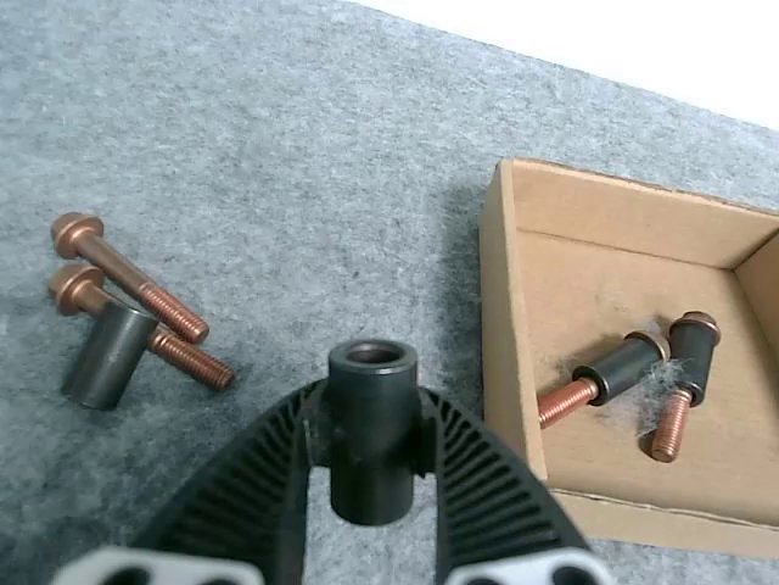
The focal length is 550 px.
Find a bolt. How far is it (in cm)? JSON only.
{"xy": [77, 232], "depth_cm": 21.1}
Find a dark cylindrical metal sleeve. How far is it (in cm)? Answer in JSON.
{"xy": [95, 383], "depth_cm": 17.6}
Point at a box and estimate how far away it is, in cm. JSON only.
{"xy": [590, 256], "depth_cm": 27.9}
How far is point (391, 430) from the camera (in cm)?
11.3
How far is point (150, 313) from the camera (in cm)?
20.7
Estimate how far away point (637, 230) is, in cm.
27.7
